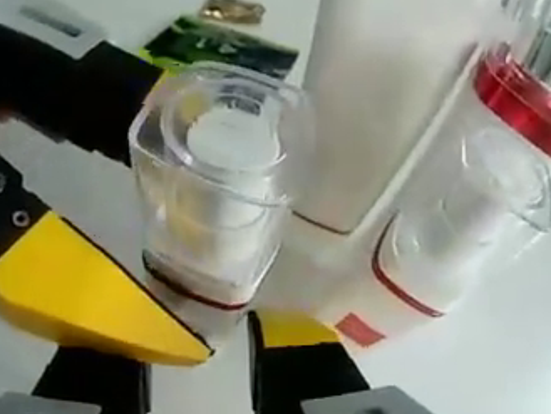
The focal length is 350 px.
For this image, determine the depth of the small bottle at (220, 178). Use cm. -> 7.2
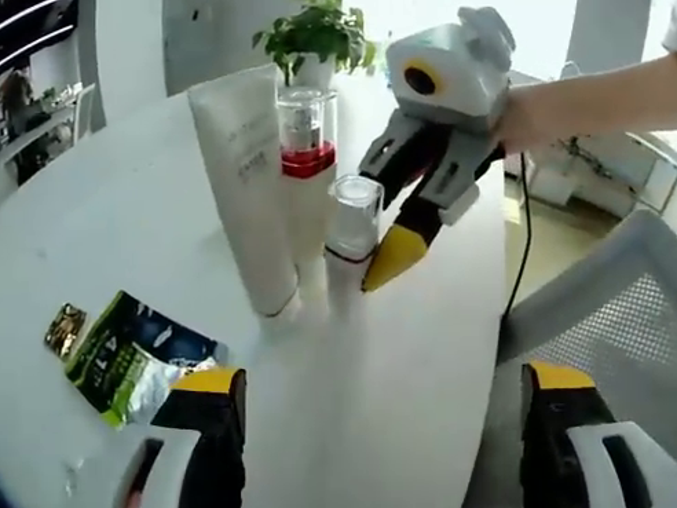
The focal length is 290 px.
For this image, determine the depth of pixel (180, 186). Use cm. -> 39.2
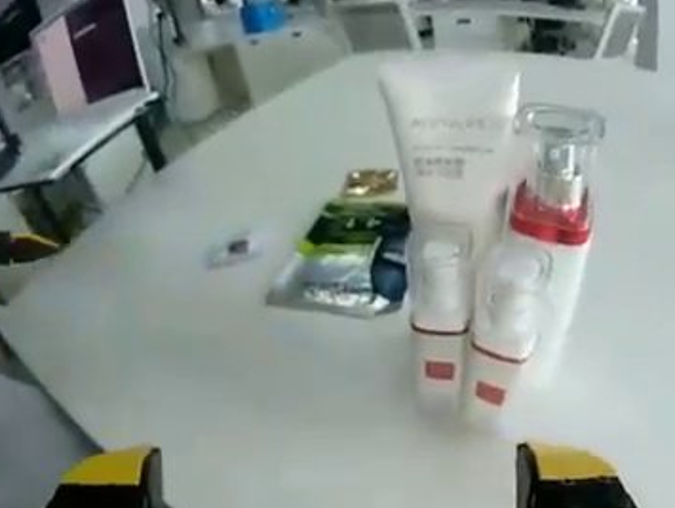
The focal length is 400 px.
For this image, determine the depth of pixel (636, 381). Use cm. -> 20.2
